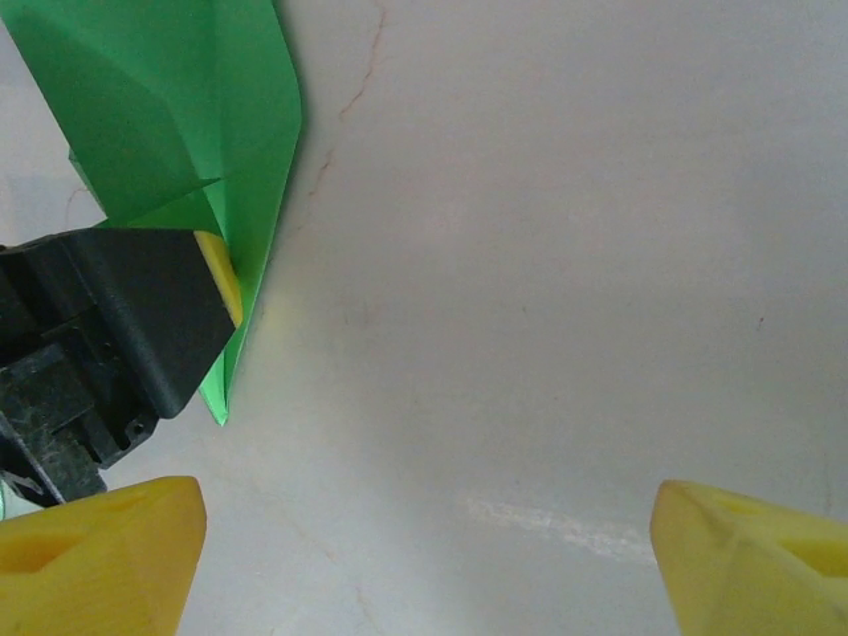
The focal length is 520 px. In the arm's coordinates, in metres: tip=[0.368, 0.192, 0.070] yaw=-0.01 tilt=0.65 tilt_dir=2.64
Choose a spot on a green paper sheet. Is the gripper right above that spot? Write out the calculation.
Green paper sheet: at (172, 96)
Spot straight below the gripper: (544, 413)
Offset right in the image ≈ -0.146 m
Offset up in the image ≈ 0.097 m
Image right, in the arm's axes = (cos(yaw), sin(yaw)) = (cos(-0.01), sin(-0.01)) = (1.000, -0.010)
Image up, in the arm's axes = (-sin(yaw), cos(yaw)) = (0.010, 1.000)
Move = offset right × image right + offset up × image up = -0.146 × (1.000, -0.010) + 0.097 × (0.010, 1.000) = (-0.145, 0.098) m
New position = tip + move = (0.368, 0.192) + (-0.145, 0.098) = (0.223, 0.290) m
Length of the move = √((-0.145)² + 0.098²) = 0.175 m
Lined up (within 0.02 m)? 0.175 ≥ 0.02, so no
